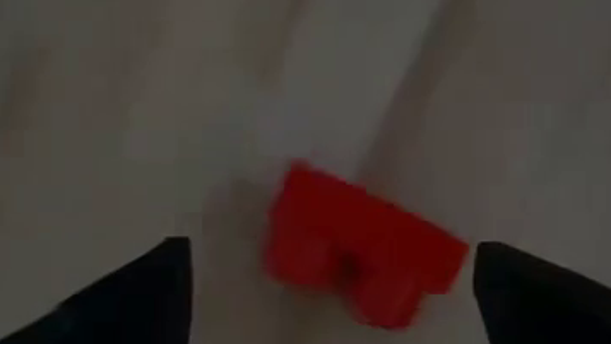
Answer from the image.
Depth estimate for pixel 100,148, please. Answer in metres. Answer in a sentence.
Seen from the camera, pixel 100,148 lies at a depth of 0.205 m.
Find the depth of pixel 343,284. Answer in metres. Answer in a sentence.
Measured from the camera, pixel 343,284 is 0.202 m away.
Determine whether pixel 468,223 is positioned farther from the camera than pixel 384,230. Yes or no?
Yes
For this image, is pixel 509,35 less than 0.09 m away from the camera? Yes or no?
No
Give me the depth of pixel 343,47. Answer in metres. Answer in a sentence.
The z-distance from the camera to pixel 343,47 is 0.210 m.
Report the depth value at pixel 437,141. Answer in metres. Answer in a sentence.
Seen from the camera, pixel 437,141 lies at a depth of 0.208 m.
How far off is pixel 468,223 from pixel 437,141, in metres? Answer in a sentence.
Measured point to point, pixel 437,141 and pixel 468,223 are 0.032 m apart.
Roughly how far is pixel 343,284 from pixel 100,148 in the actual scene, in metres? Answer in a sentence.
The distance separating pixel 343,284 and pixel 100,148 is roughly 0.103 m.
